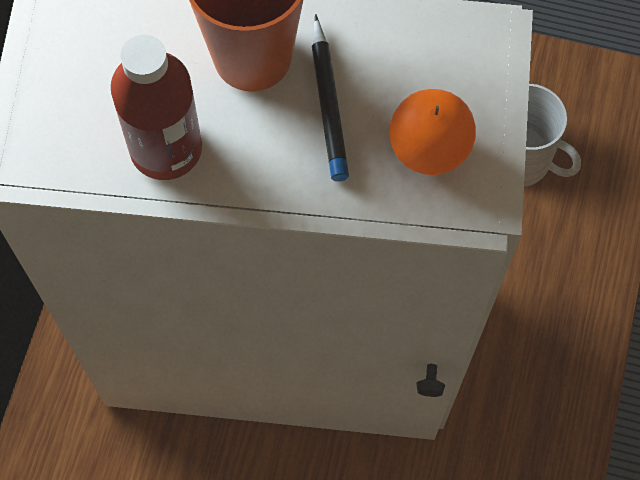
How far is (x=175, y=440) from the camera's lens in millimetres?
1529

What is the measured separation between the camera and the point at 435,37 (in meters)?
1.021

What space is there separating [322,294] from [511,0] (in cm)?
176.8

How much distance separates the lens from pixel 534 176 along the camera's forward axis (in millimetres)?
1628

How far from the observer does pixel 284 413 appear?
148.4 cm

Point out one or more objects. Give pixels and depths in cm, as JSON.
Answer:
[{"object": "bottle", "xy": [156, 109], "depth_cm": 87.8}]

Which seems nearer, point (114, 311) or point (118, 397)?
point (114, 311)

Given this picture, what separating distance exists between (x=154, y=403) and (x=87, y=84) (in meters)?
0.589

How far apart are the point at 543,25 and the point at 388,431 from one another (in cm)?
141.3

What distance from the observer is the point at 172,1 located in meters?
1.031

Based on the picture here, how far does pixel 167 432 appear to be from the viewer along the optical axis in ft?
5.028

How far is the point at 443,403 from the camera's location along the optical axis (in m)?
1.370

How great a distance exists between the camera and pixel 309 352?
1.247 m

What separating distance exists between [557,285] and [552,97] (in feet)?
0.759

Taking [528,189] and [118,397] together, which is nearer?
[118,397]

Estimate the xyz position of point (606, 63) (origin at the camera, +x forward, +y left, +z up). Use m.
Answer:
(1.718, -0.380, 0.234)

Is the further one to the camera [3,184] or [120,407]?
[120,407]

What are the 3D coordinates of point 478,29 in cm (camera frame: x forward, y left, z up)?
(102.3, -12.5, 16.6)
